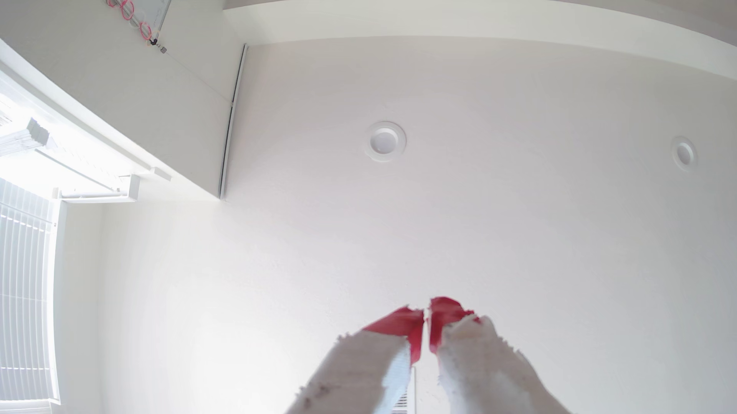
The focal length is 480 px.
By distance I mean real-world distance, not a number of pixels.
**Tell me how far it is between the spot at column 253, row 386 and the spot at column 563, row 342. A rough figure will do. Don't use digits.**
forty-eight centimetres

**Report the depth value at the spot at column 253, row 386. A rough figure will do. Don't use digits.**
sixty-seven centimetres

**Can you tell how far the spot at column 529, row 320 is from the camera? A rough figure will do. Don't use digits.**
sixty-six centimetres

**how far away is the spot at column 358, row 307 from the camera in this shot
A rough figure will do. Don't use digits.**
sixty-eight centimetres

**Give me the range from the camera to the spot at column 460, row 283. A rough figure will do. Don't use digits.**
sixty-eight centimetres

